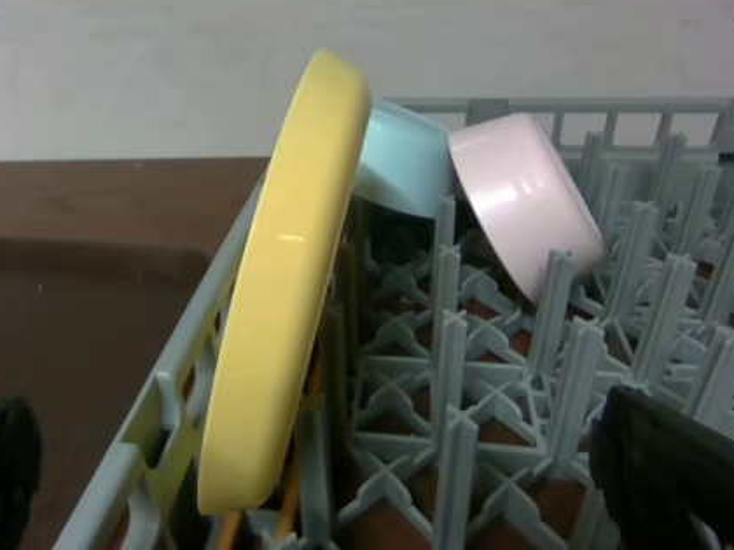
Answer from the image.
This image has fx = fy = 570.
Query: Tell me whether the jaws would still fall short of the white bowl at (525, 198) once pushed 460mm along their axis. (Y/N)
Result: N
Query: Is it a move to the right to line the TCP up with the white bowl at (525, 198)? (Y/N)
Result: Y
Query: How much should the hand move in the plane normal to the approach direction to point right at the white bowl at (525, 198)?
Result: right 113mm, down 36mm
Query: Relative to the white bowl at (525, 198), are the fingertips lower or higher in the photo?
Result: lower
